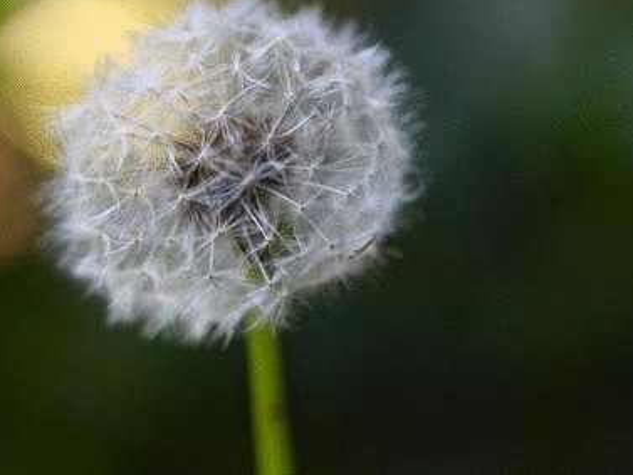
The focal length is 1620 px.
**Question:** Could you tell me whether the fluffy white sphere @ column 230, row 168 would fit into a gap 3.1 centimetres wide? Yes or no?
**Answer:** no

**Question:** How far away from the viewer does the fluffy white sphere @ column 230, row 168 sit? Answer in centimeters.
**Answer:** 18.6 centimetres

